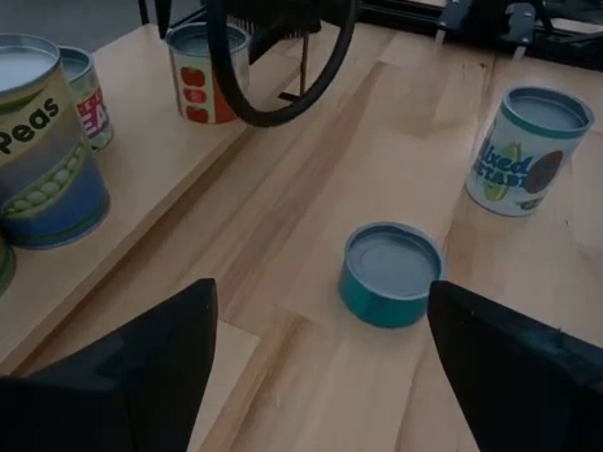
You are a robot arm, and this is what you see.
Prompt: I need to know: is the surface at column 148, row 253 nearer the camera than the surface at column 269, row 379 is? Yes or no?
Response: No

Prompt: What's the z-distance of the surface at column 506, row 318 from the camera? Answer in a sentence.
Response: The distance between the camera and the surface at column 506, row 318 comes out to 3.3 inches.

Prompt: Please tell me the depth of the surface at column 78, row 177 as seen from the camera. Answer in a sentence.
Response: Along the camera's viewing axis, the surface at column 78, row 177 is 9.7 inches out.

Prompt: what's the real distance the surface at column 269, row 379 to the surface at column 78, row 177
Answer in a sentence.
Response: In the real scene, the surface at column 269, row 379 and the surface at column 78, row 177 are separated by 6.5 inches, point to point.

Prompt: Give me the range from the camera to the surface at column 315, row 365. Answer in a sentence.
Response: The distance from the camera to the surface at column 315, row 365 is 10.2 inches.

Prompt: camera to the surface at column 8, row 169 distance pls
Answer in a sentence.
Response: The camera sees the surface at column 8, row 169 at a depth of 8.5 inches.

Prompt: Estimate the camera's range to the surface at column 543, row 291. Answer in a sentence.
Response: The surface at column 543, row 291 sits 12.2 inches from the camera.

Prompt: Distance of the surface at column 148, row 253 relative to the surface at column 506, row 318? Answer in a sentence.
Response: The real-world distance between the surface at column 506, row 318 and the surface at column 148, row 253 is approximately 10.8 inches.

